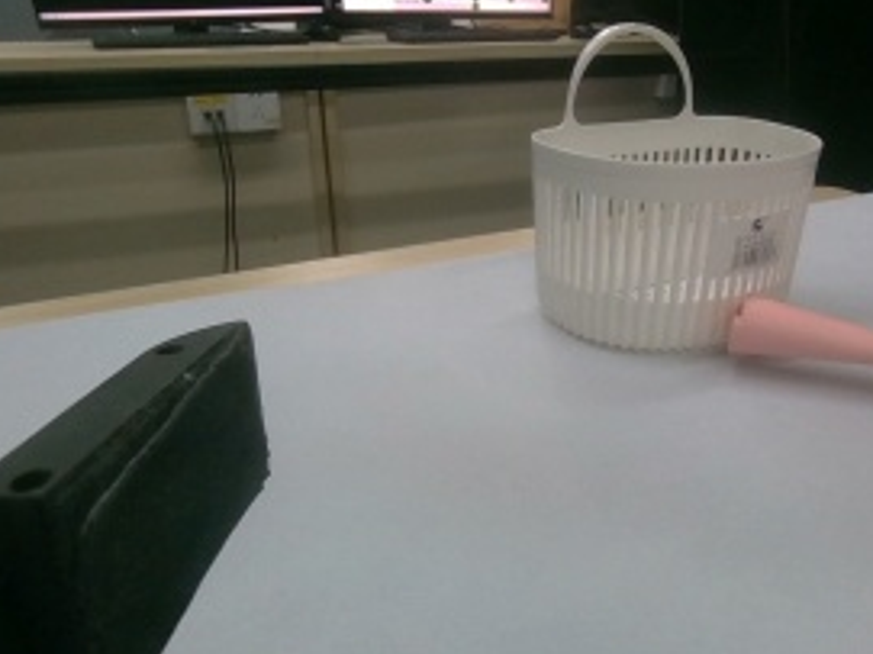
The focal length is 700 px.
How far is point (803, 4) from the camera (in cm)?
145.8
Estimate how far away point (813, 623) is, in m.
0.21
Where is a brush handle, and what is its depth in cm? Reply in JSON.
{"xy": [835, 343], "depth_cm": 32.1}
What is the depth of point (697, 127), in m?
0.43
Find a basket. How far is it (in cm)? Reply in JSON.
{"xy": [671, 240], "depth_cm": 33.2}
